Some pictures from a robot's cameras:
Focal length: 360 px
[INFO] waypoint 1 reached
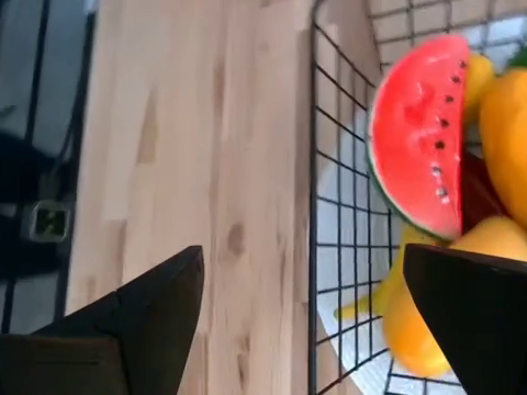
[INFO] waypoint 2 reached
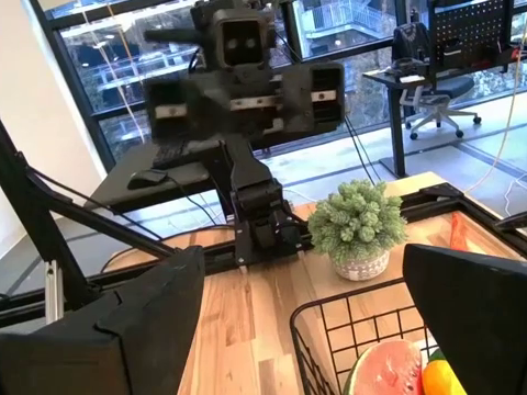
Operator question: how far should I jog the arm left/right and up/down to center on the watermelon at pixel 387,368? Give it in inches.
Right: 3.7 inches / down: 7.9 inches.

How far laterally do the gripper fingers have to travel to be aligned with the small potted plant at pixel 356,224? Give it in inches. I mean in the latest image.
Right: 4.1 inches.

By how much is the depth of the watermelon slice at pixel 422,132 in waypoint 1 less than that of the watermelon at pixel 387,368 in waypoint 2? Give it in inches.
3.0 inches.

